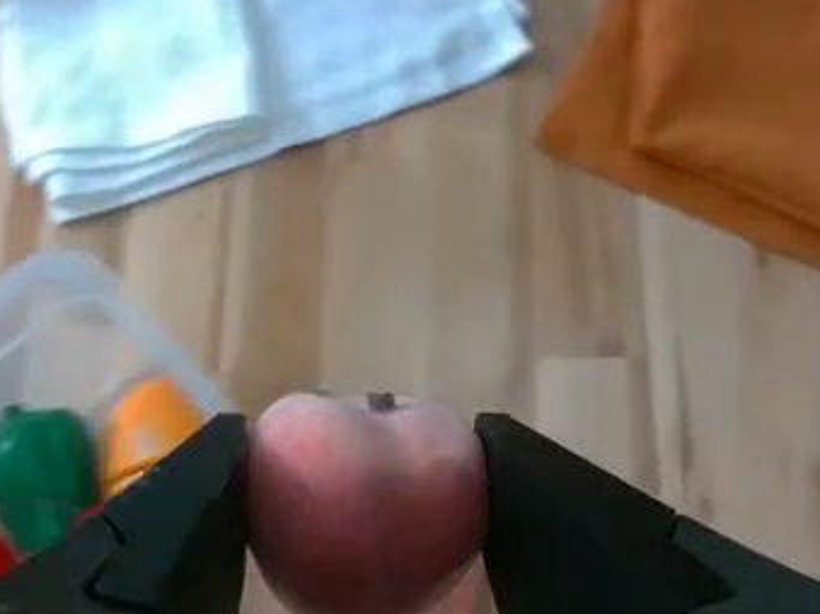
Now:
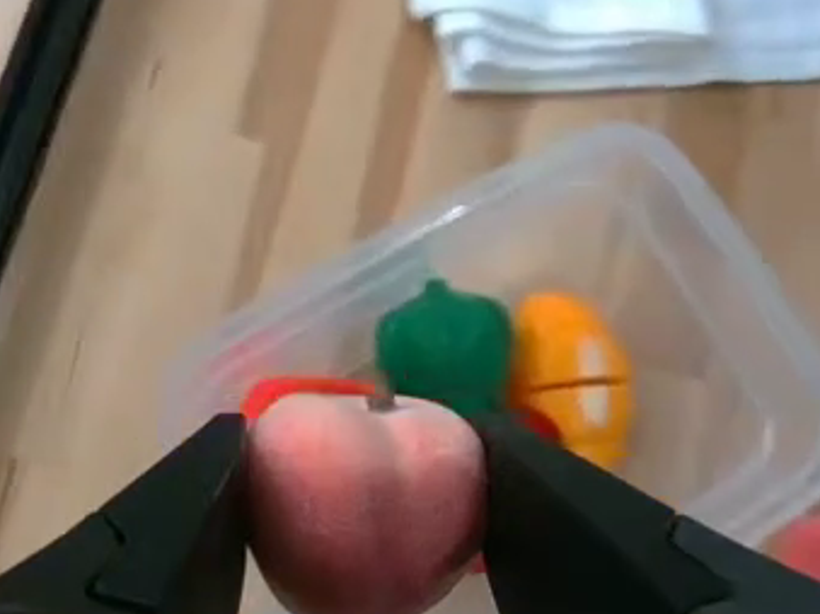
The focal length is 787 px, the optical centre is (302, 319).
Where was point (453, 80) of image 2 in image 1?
[56, 215]
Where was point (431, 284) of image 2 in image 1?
[8, 410]
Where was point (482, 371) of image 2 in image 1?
[46, 480]
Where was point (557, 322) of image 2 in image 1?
[129, 416]
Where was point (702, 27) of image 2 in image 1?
[254, 108]
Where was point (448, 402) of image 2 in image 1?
[25, 515]
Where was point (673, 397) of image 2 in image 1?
hidden
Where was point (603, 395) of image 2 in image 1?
hidden
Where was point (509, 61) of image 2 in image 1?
[91, 186]
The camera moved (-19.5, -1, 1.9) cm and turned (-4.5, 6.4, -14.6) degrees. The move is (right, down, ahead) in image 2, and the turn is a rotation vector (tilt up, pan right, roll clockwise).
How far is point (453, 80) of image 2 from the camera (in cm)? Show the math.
Match in image 1: (56, 215)
Lens distortion: small
With the camera's turn undone = (56, 215) rotated by (4.5, -6.4, 14.6) degrees = (-4, 72)
Parallax in x = -4 - 453 = -457 px
Pixels from centre = -4 - 302 = -306 px
Depth = (focal length * move right - pixels from centre * move ahead) / parallax = (787 * (-19.5) - (-306) * 1.9) / (-457) = (-15346.5 - (-581.4)) / (-457) = -14765.1 / (-457) = 32.3 cm
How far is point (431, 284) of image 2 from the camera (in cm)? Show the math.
Match in image 1: (8, 410)
Lens distortion: small
With the camera's turn undone = (8, 410) rotated by (4.5, -6.4, 14.6) degrees = (-102, 259)
Parallax in x = -102 - 431 = -533 px
Pixels from centre = -102 - 302 = -404 px
Depth = (focal length * move right - pixels from centre * move ahead) / parallax = (787 * (-19.5) - (-404) * 1.9) / (-533) = (-15346.5 - (-767.6)) / (-533) = -14578.9 / (-533) = 27.4 cm
